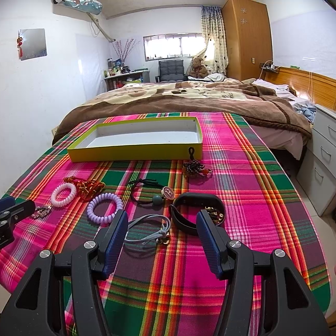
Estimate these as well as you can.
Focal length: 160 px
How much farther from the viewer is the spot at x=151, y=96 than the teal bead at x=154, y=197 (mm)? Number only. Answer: 752
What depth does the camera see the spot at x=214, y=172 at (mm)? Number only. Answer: 248
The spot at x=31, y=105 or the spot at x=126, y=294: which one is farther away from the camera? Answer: spot at x=31, y=105
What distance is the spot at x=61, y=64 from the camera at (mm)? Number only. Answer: 1306
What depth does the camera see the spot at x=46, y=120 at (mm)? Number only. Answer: 1291
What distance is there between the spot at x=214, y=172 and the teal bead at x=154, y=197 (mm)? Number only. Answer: 108
